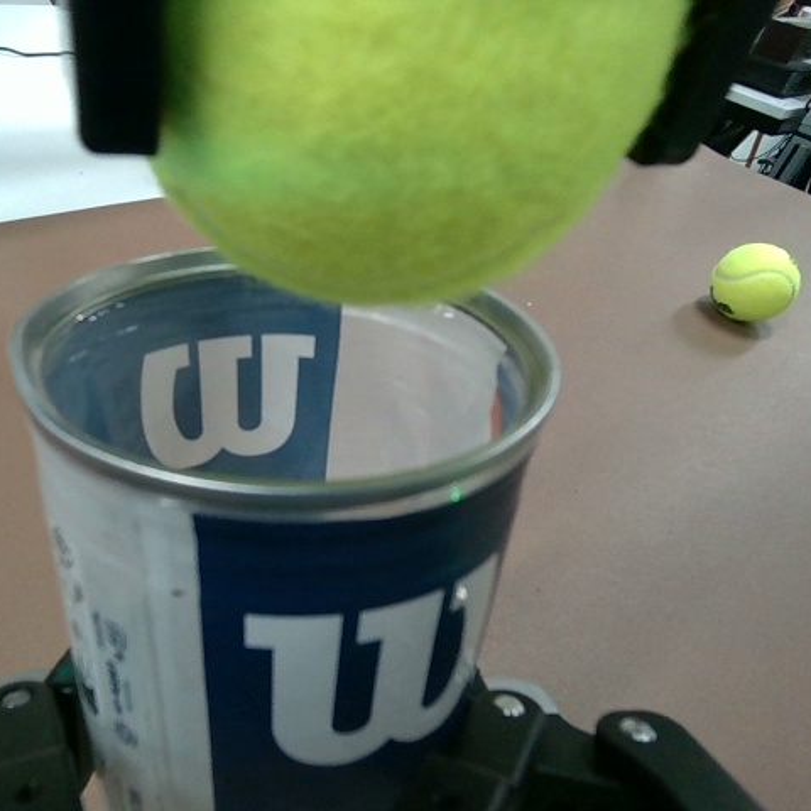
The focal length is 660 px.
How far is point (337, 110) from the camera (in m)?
0.066
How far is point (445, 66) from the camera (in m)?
0.064
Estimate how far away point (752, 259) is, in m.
0.557
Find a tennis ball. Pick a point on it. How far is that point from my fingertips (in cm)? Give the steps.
Where the fingertips would meet: at (276, 660), depth ≈ 16.4 cm
Tennis ball: at (367, 151), depth ≈ 6.8 cm
Forward = object depth − fingertip depth = 6.8 − 16.4 = -9.6 cm
Right of the fingertips ≈ 1.5 cm
Down from the fingertips ≈ -8.9 cm
Distance = √(forward² + right² + down²) = √((-9.6)² + 1.5² + (-8.9)²) = 13.2 cm
